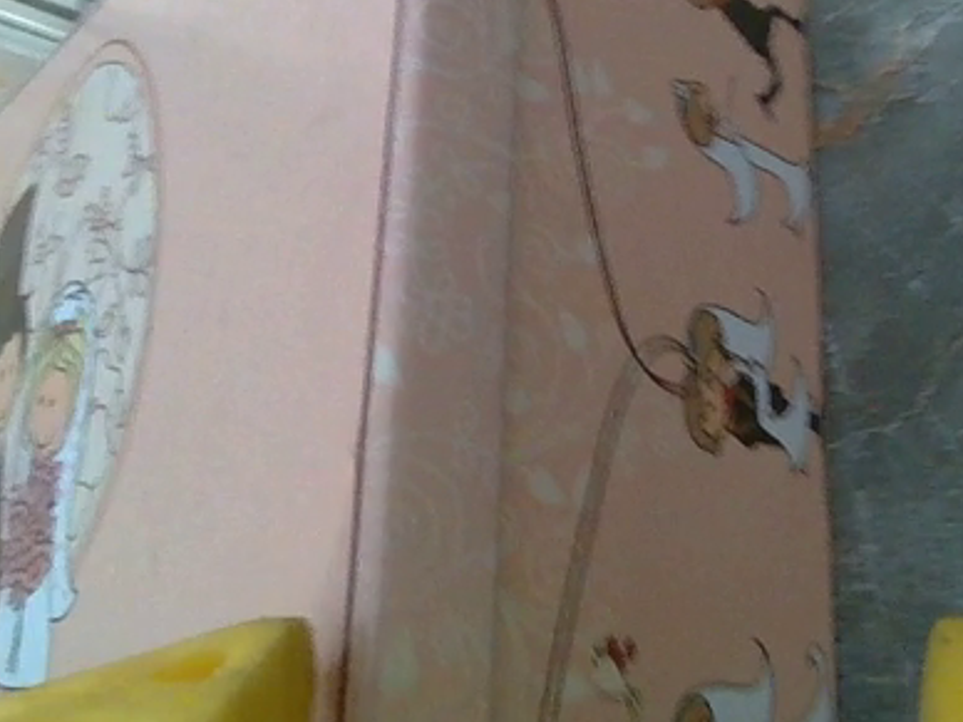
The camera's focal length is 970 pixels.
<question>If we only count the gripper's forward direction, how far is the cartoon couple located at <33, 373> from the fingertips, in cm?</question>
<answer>8 cm</answer>
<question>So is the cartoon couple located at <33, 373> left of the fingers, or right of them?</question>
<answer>left</answer>
